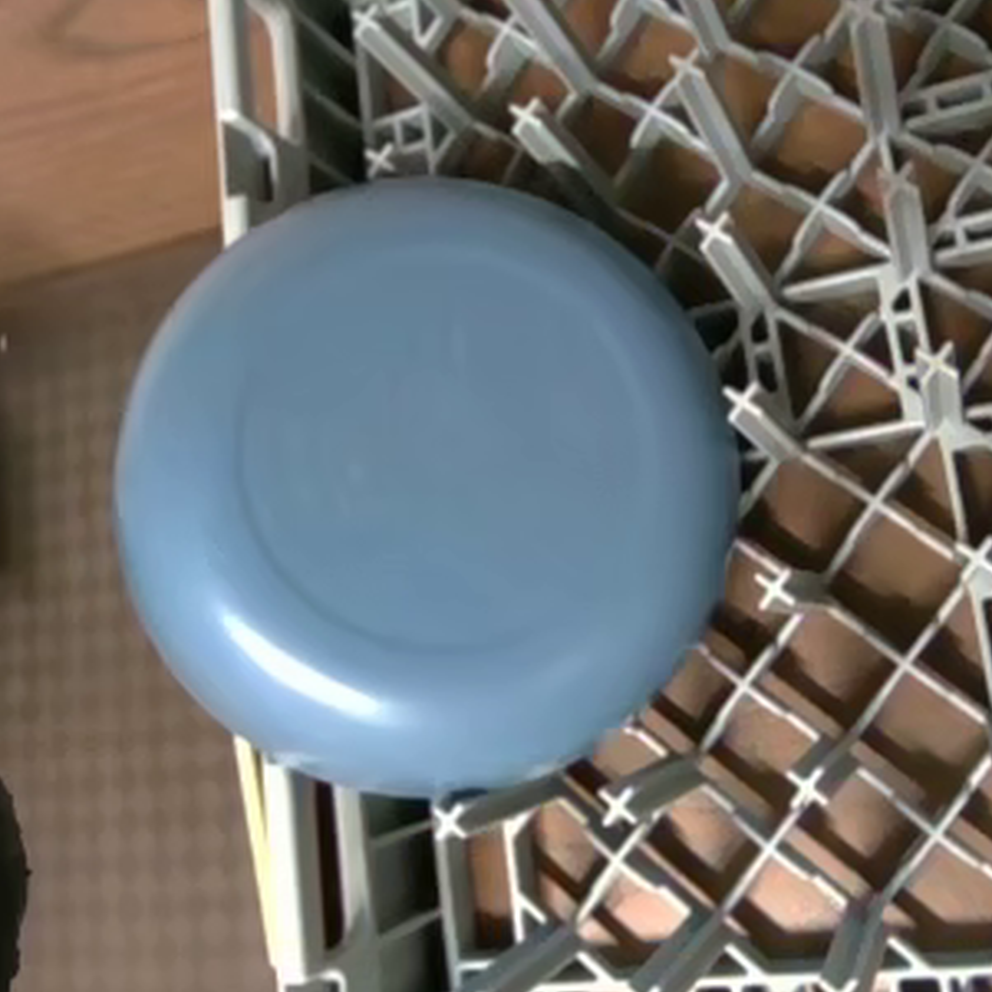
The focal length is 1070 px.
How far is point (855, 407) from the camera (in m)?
0.374
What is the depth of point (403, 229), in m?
0.317
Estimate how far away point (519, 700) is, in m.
0.296
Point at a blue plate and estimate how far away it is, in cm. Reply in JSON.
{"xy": [430, 463], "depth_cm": 30.3}
